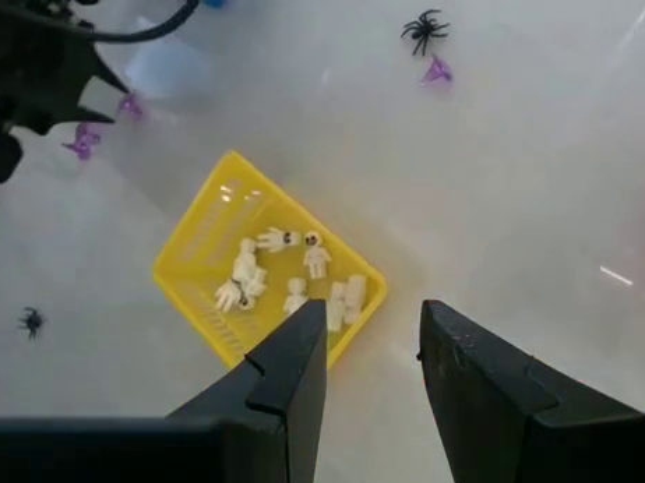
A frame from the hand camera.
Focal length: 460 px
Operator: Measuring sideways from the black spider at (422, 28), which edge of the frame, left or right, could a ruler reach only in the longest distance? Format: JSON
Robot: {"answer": "left"}
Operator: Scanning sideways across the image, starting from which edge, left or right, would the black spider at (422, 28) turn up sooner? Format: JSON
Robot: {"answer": "right"}
